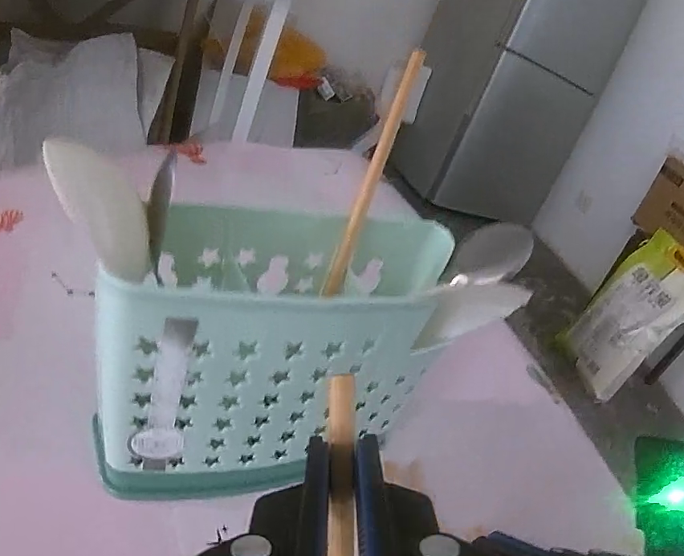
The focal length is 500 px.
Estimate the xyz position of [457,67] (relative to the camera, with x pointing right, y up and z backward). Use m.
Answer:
(0.482, 0.896, -1.919)

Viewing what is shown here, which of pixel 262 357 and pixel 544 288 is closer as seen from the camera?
pixel 262 357

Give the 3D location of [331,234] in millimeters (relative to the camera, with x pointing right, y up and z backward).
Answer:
(-5, 23, -258)

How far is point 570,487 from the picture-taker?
34.9 cm

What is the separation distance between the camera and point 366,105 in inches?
83.54

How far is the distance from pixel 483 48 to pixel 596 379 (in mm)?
1314

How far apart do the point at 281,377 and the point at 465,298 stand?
0.095 meters

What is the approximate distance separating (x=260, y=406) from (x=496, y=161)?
1.933m

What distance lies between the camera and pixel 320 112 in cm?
192.1

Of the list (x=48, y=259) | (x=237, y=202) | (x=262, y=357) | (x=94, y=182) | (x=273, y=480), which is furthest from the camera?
(x=237, y=202)

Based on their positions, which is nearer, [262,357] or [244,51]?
[262,357]

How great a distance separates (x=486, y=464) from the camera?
0.343 metres

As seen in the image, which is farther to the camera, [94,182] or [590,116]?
[590,116]

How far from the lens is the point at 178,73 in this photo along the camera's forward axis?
1466mm

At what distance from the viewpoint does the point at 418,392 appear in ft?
1.273

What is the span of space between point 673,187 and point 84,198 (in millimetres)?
1755

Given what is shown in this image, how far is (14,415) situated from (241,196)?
370 mm

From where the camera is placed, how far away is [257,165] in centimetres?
64.2

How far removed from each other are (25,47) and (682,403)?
250.9 centimetres

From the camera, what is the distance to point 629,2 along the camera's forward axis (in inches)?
63.61

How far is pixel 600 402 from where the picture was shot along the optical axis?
4.513ft

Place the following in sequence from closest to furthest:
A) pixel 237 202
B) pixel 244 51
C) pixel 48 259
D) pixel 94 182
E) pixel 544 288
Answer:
pixel 94 182 < pixel 48 259 < pixel 237 202 < pixel 244 51 < pixel 544 288

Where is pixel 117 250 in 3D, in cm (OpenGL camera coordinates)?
(-8.0, 1.1, -16.4)
